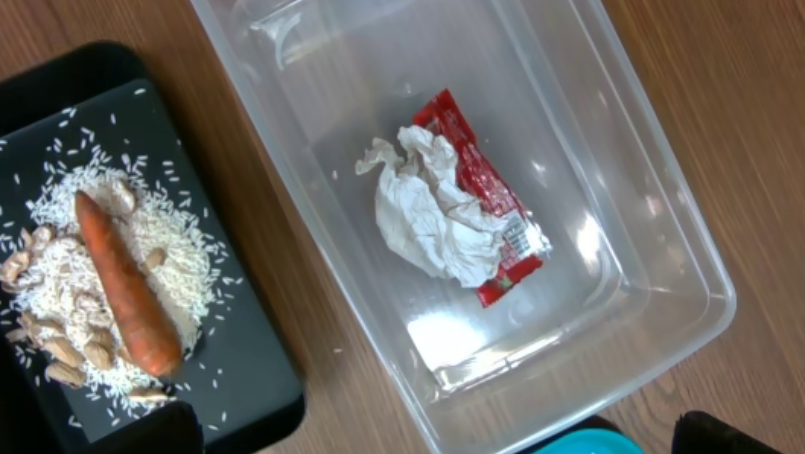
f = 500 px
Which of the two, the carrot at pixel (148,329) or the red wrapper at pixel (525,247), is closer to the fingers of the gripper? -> The red wrapper
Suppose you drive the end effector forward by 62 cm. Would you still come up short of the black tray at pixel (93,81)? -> No
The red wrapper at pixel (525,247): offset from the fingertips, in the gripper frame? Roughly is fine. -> 5 cm right, 6 cm down, 21 cm forward
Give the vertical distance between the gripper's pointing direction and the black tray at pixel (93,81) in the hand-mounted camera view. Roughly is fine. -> 3 cm up
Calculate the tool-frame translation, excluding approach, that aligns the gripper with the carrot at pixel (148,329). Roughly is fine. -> 19 cm left, 11 cm down
